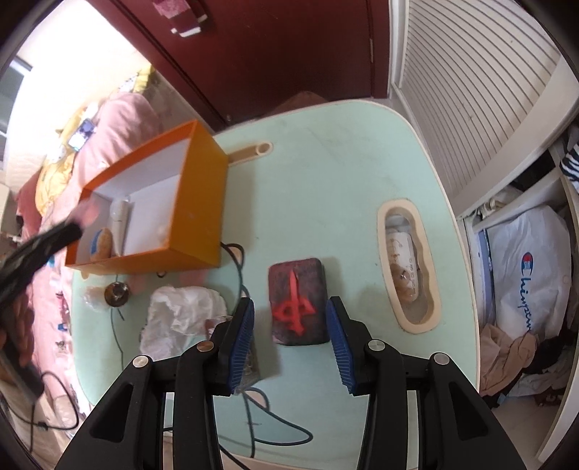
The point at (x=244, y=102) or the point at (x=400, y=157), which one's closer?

The point at (x=400, y=157)

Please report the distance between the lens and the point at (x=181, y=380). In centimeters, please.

5.2 cm

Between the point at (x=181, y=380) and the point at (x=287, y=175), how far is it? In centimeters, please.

18.6 cm

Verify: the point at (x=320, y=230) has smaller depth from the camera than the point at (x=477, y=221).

Yes

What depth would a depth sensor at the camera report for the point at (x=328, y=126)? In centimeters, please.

20.6 cm

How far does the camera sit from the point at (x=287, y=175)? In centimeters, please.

20.1 cm

